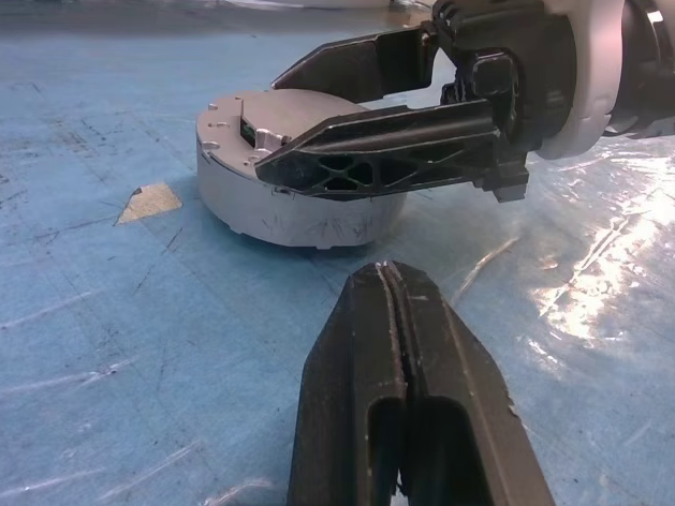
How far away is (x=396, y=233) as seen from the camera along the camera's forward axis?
198 mm

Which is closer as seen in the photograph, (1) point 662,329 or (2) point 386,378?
(2) point 386,378

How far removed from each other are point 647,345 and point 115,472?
0.185m

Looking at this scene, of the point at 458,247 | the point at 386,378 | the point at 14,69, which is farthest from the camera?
the point at 14,69

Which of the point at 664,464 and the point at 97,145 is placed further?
the point at 97,145

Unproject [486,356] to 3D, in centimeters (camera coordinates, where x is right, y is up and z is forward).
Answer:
(2.4, -1.7, 6.9)

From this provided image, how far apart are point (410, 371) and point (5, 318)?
12.3cm

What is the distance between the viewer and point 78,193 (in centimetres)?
18.1

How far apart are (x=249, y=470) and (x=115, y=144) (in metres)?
0.190

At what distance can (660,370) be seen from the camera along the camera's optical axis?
15.4cm

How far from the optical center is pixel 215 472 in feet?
0.322

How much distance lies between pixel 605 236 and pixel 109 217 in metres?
0.246

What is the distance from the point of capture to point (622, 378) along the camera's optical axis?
14.7 cm

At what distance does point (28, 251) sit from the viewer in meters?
0.147

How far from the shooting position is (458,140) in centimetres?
12.7

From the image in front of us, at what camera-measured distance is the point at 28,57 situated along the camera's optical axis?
1.006 ft

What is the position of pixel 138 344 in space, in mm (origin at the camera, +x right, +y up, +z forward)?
(-58, -27, 123)

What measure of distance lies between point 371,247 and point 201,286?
74mm

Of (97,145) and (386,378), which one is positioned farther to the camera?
(97,145)

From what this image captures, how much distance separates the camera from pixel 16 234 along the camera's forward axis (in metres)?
0.153

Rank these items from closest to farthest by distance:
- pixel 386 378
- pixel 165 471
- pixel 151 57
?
pixel 386 378
pixel 165 471
pixel 151 57

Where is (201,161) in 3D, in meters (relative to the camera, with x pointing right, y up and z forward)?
(-0.050, 0.034, 0.157)
